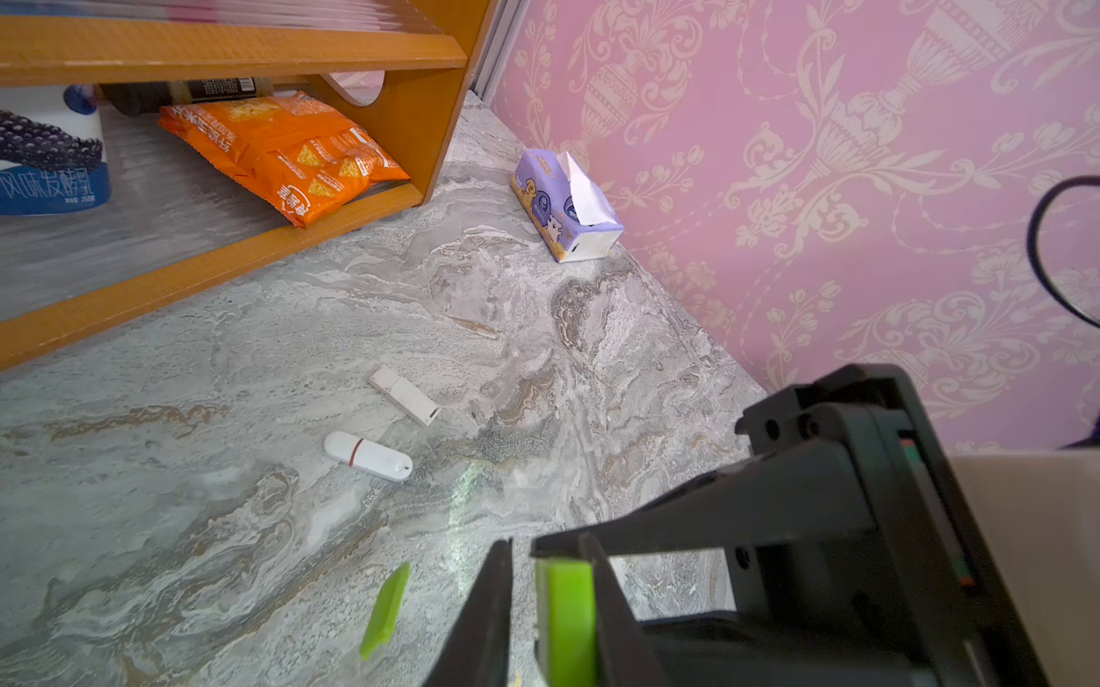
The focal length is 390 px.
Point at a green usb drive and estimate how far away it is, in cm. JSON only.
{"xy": [564, 617], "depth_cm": 6.8}
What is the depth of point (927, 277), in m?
0.49
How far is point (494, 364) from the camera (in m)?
0.36
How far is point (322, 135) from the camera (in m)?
0.33
